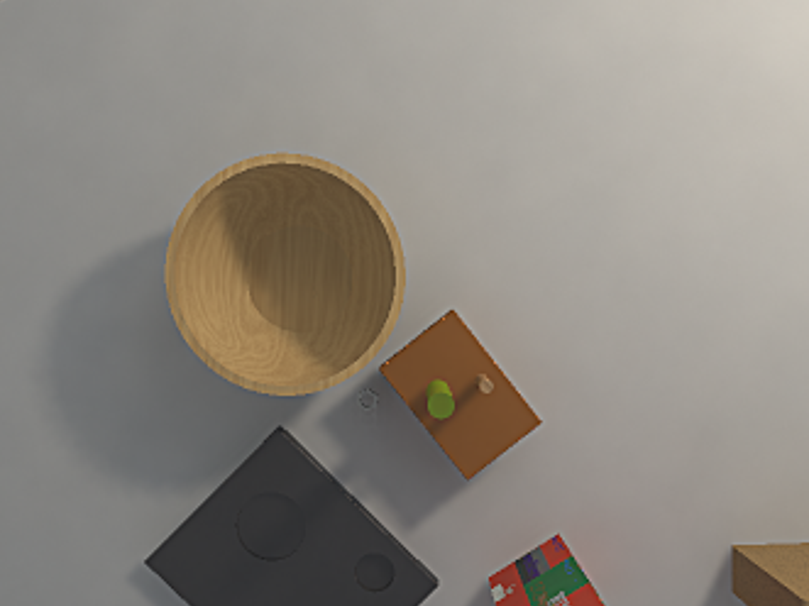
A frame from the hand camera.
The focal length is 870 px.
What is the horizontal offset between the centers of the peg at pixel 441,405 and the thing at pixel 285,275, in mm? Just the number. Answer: 87
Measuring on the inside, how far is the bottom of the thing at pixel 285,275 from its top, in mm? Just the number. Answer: 48
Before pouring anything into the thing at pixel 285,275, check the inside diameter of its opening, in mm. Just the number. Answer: 99
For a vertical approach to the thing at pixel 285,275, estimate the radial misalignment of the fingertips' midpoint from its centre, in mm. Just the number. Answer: 92
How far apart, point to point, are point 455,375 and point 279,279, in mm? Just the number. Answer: 102
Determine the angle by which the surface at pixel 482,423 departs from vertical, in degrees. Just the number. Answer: 90
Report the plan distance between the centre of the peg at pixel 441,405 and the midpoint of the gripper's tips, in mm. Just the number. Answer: 10
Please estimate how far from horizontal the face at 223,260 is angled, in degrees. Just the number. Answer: 48
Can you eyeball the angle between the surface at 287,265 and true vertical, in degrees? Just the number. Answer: 90
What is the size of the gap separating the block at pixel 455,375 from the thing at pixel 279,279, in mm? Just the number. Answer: 7
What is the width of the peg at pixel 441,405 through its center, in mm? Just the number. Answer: 11
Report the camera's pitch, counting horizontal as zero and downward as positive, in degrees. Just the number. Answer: 89
